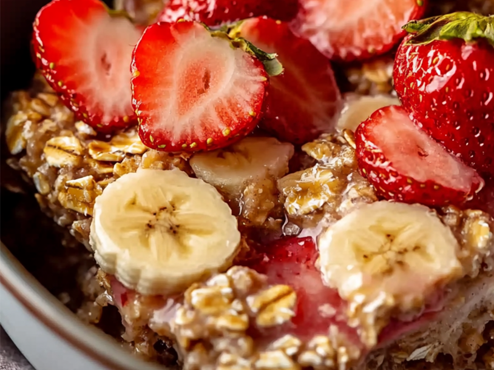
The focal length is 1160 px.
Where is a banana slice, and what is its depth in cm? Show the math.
Location: (162, 231)
Endpoints: (91, 226), (240, 236)
Span in pixels = √((240 − 91)² + (236 − 226)²) = 149 px
True span ≈ 2.9 cm
Distance = focal length × true span ÷ span in pixels = 1160 × 2.9 ÷ 149 = 22.6 cm
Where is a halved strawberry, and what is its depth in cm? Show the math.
Location: (196, 87)
Endpoints: (131, 82), (265, 91)
Span in pixels = √((265 − 131)² + (91 − 82)²) = 134 px
True span ≈ 2.7 cm
Distance = focal length × true span ÷ span in pixels = 1160 × 2.7 ÷ 134 = 23.4 cm
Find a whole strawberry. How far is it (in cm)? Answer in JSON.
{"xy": [483, 85], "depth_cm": 22.3}
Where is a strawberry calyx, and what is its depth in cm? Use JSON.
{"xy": [488, 30], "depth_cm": 22.4}
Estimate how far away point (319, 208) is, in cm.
23.2
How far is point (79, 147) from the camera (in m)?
0.248
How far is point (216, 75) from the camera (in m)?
0.235
